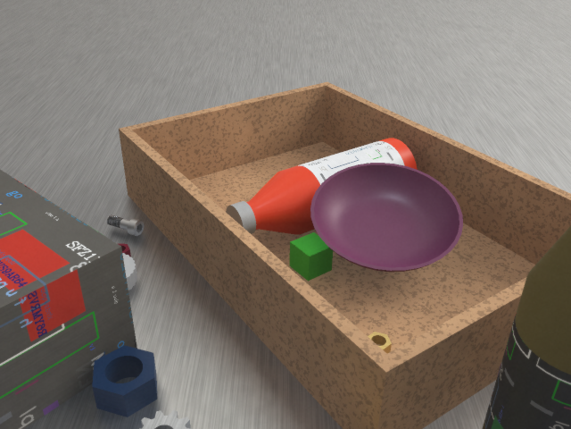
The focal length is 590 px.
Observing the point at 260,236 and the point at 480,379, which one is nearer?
the point at 480,379

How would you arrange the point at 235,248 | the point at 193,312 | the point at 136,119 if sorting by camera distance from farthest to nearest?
the point at 136,119, the point at 193,312, the point at 235,248

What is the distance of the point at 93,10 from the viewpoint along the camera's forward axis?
1.307 metres

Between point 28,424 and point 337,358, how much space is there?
0.646 feet

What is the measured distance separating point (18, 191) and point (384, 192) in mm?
305

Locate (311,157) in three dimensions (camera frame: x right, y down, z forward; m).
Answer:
(0.031, -0.067, 0.691)

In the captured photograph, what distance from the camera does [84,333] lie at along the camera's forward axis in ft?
1.229

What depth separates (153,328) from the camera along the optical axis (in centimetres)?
44.4

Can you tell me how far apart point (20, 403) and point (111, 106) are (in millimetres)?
543

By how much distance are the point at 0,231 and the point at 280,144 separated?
1.210 feet

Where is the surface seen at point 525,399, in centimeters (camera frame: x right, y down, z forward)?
(11.5, 8.8, 28.1)

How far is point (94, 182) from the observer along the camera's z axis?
25.01 inches

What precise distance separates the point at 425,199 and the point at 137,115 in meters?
0.441

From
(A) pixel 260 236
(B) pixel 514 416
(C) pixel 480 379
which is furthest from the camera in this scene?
(A) pixel 260 236

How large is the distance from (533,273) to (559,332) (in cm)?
3.1

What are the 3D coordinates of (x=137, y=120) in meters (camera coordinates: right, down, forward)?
(-0.197, -0.126, 0.784)

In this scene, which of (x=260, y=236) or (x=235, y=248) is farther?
(x=260, y=236)

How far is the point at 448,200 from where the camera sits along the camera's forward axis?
1.666 ft

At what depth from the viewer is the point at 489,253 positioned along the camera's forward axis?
531 millimetres

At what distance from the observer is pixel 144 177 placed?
550 mm

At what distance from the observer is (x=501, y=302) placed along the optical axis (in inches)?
14.24

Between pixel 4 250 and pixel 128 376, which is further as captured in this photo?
pixel 128 376

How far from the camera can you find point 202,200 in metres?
0.460
